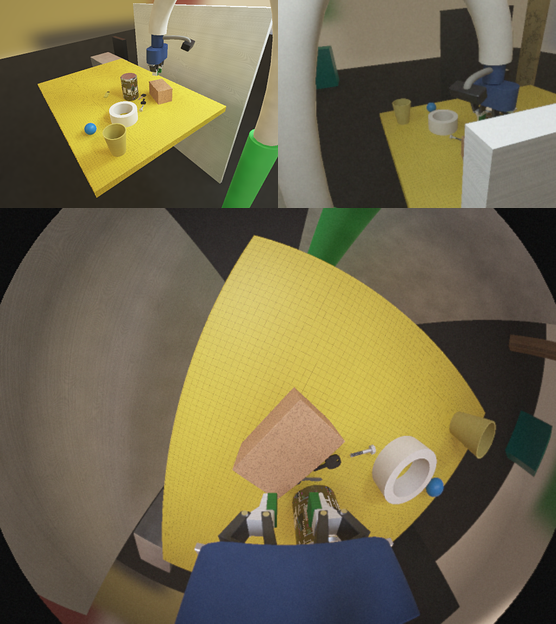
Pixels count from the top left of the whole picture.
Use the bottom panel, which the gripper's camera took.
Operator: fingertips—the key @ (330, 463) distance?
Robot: Measured from the fingertips, the key @ (330, 463) is 13.7 cm away.
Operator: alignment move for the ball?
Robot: Lining up the fingers on the ball means moving them 30.3 cm right and 10.5 cm down.
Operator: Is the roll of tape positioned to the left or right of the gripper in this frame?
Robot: Compared with the jaws, the roll of tape is off to the right.
